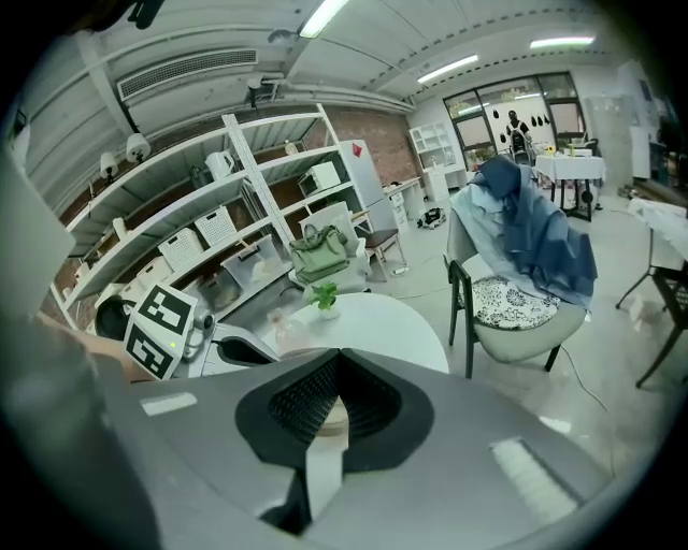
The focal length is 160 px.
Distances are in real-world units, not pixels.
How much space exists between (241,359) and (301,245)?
3.813 feet

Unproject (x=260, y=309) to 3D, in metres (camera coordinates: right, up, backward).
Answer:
(-0.923, -0.443, -1.712)

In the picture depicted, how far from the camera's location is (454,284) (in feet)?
1.60

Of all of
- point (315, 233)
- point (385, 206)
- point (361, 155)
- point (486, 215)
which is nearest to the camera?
point (486, 215)

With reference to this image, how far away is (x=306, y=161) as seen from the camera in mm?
1518

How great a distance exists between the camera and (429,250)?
1718mm

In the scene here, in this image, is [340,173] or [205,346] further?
[340,173]

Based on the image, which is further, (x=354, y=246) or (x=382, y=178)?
(x=382, y=178)

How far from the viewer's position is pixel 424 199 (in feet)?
11.92

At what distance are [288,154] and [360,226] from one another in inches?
41.46

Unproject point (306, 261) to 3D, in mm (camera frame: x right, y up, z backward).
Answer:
(-268, 71, -1220)

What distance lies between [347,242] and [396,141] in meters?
3.53

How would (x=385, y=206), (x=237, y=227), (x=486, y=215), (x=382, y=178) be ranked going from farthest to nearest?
(x=382, y=178) > (x=385, y=206) > (x=237, y=227) > (x=486, y=215)

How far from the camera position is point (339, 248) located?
3.943 ft

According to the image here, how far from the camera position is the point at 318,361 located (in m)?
0.08

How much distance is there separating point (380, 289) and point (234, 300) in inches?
48.68

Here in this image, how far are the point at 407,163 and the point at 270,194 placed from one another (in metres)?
3.62

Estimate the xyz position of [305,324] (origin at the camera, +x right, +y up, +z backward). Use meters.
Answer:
(-0.098, -0.146, -0.422)

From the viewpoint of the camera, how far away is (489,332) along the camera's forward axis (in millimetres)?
361

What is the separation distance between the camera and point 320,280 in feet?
3.81

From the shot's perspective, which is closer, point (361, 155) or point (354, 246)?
point (354, 246)

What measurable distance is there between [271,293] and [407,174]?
149.67 inches

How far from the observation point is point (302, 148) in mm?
1839
